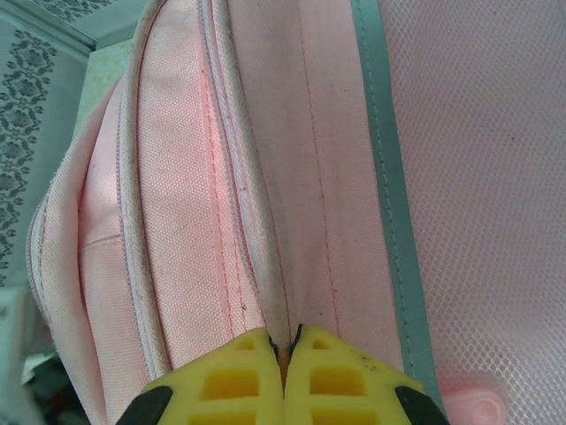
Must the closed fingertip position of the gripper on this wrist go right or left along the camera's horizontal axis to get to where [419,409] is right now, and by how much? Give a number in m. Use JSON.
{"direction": "right", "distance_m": 0.022}

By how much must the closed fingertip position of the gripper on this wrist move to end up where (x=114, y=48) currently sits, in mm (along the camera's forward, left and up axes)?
(529, 305, 339)

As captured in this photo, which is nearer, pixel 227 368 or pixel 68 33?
pixel 227 368

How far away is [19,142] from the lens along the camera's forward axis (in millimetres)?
634

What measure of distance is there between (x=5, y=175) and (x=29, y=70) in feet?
0.658

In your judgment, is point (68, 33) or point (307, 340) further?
point (68, 33)

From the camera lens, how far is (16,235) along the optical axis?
2.094 feet

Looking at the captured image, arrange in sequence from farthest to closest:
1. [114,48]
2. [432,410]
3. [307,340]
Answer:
[114,48] → [307,340] → [432,410]

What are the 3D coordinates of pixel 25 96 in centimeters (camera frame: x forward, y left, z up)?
(63.6, 47.7, 22.2)

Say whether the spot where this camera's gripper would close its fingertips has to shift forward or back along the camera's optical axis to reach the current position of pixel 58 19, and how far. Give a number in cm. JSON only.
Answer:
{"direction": "forward", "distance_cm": 55.0}

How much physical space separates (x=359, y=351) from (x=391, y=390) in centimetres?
1.6

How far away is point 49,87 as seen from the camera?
66.7 cm

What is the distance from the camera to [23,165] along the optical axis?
2.099ft

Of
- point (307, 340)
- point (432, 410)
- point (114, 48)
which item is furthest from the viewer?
point (114, 48)

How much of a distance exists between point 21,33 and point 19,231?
0.361 meters

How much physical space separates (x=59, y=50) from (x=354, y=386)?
841mm

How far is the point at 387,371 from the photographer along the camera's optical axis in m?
0.068

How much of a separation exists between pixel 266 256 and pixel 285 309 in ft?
0.045

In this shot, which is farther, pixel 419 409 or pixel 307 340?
pixel 307 340

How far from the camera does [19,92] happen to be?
62.8 cm

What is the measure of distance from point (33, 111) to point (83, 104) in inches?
3.72

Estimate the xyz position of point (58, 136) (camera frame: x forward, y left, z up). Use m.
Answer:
(0.687, 0.448, 0.158)

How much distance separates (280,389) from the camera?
0.206 ft

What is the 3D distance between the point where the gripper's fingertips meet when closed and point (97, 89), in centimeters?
69.0

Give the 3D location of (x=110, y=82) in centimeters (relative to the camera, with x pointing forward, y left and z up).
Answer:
(61.1, 30.7, 23.6)

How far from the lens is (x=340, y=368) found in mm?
71

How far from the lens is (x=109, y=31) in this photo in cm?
64.6
